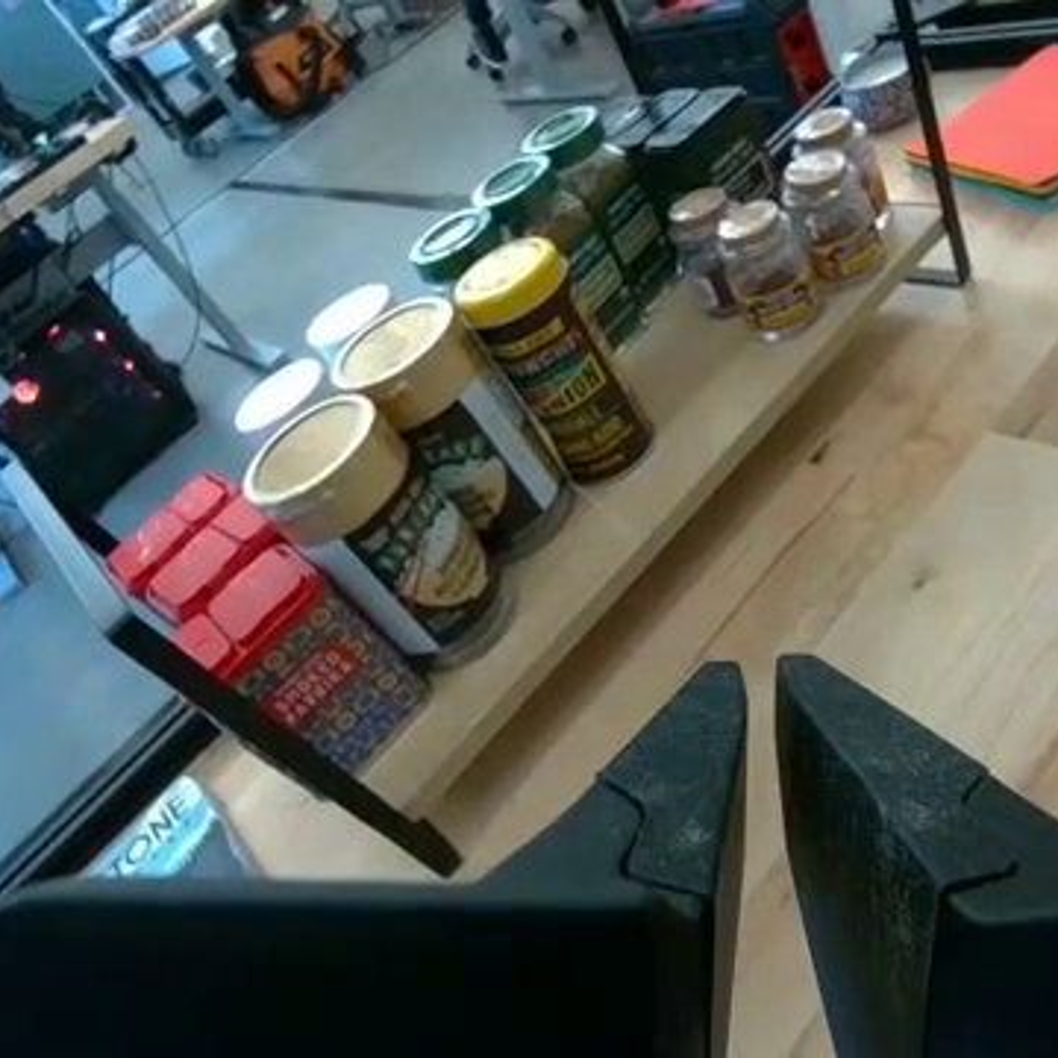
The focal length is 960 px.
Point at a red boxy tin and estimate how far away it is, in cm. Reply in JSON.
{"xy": [277, 636], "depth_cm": 35.6}
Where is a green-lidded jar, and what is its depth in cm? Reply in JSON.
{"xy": [530, 207], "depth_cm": 46.6}
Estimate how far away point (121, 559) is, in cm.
43.5
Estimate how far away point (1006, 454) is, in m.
0.426
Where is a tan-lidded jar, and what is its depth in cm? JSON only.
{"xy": [336, 483], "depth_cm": 34.4}
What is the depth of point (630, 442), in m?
0.457
